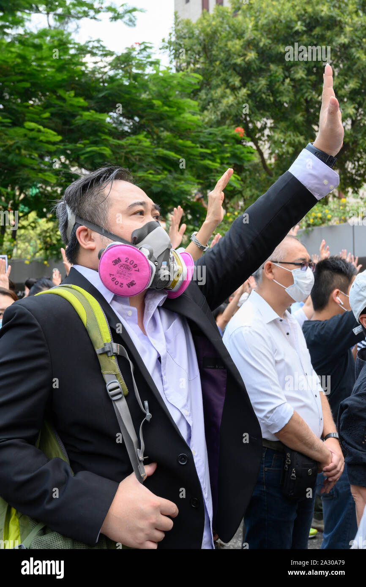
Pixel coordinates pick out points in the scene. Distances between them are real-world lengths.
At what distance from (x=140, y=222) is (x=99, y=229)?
0.42ft

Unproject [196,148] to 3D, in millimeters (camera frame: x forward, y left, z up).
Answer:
(11039, -269, 2852)

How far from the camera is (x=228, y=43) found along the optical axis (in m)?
15.9

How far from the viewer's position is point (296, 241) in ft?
11.3

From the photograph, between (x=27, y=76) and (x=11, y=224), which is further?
(x=11, y=224)

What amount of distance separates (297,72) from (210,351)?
15.6 metres

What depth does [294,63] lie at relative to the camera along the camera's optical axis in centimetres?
1585

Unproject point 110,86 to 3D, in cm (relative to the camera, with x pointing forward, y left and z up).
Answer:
(1044, 134, 383)

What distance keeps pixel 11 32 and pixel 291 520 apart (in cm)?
948

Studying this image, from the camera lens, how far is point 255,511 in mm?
2816

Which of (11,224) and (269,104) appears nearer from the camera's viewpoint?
(11,224)

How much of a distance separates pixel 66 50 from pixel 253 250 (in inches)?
373

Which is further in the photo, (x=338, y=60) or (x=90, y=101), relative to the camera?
(x=338, y=60)

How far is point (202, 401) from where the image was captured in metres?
1.75

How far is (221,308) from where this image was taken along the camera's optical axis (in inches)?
219

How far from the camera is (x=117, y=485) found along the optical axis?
146 centimetres

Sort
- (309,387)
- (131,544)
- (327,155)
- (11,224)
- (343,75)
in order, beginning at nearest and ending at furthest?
(131,544) < (327,155) < (309,387) < (11,224) < (343,75)

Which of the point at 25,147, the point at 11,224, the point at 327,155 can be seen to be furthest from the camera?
the point at 11,224

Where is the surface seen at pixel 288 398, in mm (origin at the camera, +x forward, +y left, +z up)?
(2885, -538, -538)

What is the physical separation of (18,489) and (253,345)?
163cm

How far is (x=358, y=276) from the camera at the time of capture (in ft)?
7.70

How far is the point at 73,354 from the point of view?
4.97ft

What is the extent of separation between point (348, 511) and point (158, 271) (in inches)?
100
